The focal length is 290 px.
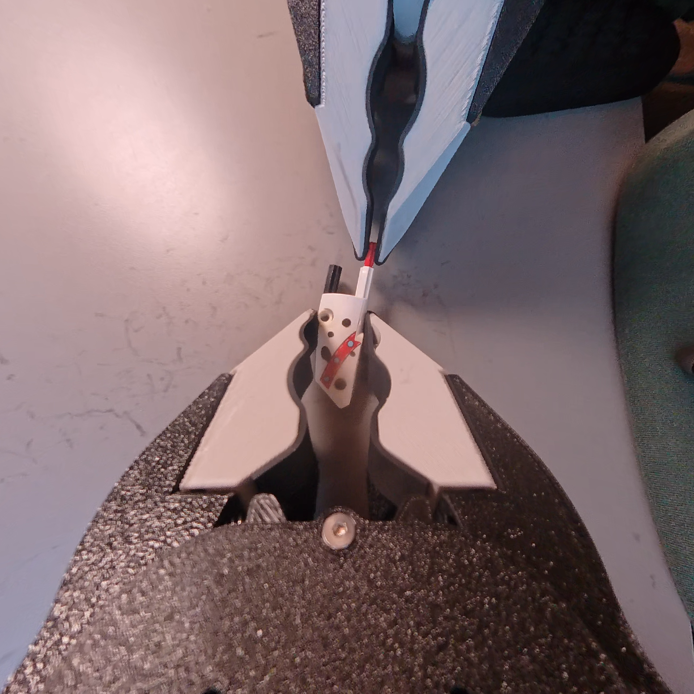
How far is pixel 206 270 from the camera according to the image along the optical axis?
0.16 metres

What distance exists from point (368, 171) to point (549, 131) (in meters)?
0.16

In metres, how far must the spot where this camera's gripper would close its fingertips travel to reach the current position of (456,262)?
0.07

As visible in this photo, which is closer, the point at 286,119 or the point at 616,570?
the point at 616,570

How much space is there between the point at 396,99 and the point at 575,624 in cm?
25.2

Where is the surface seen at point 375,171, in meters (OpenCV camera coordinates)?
(0.017, -0.107, 0.179)

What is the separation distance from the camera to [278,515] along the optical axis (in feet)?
0.19

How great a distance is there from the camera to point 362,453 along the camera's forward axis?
5.56 inches

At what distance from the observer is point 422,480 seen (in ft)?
0.21

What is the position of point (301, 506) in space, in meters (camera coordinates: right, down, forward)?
(-0.021, 0.073, 0.134)

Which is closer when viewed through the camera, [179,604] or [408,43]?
[179,604]

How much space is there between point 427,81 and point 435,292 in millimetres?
90

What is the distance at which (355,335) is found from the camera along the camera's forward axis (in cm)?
13.9

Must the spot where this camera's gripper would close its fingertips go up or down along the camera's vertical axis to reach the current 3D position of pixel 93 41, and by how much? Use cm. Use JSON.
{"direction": "up", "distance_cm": 18.1}

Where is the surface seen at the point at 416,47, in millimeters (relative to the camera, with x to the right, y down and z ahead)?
(26, -113, 110)

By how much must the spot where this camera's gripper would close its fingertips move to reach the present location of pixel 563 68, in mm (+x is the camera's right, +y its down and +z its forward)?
(137, -161, 31)

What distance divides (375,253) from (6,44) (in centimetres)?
26.9

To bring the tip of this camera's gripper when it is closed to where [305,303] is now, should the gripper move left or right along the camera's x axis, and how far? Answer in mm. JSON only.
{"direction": "left", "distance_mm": 22}

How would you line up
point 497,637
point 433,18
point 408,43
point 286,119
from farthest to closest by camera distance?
point 286,119
point 408,43
point 433,18
point 497,637

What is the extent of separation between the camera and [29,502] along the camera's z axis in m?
0.13

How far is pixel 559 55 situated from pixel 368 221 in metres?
0.18

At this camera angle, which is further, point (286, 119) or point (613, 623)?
point (286, 119)

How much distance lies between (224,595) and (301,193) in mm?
182

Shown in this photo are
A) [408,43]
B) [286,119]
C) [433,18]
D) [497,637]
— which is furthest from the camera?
[286,119]

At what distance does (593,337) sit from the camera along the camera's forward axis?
0.16 meters

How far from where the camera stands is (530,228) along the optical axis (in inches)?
6.98

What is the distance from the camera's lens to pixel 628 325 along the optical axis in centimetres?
16.0
